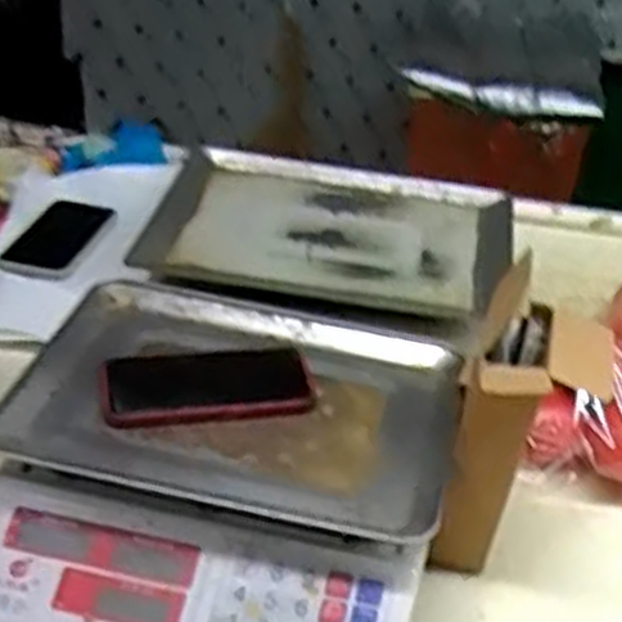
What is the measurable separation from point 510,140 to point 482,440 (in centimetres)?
171.2

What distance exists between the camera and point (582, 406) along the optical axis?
85.2 centimetres

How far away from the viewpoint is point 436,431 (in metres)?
0.75

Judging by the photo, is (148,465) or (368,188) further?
(368,188)

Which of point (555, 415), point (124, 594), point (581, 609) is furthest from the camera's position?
point (555, 415)

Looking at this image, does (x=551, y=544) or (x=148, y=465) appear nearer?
(x=148, y=465)

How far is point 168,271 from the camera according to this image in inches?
36.42

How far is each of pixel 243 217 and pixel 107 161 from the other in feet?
0.89

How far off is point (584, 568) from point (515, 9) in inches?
83.09

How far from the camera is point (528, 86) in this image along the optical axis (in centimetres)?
230.4

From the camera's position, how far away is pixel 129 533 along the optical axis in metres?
0.69

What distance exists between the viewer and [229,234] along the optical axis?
961 millimetres

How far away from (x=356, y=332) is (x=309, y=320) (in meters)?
0.04

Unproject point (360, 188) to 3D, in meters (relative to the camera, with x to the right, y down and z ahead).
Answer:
(0.054, -0.130, 1.072)

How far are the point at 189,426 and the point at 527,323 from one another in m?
0.27

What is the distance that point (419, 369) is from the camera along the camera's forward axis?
2.678ft

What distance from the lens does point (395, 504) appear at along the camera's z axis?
693 mm

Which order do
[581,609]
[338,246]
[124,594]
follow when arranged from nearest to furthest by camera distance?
[124,594]
[581,609]
[338,246]

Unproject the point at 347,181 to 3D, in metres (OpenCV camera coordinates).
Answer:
(0.041, -0.137, 1.076)

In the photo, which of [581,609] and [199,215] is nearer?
[581,609]

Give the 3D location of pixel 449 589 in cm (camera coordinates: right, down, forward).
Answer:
(10.9, 22.1, 76.2)

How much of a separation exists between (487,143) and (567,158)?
0.645ft

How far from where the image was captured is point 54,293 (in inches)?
40.70
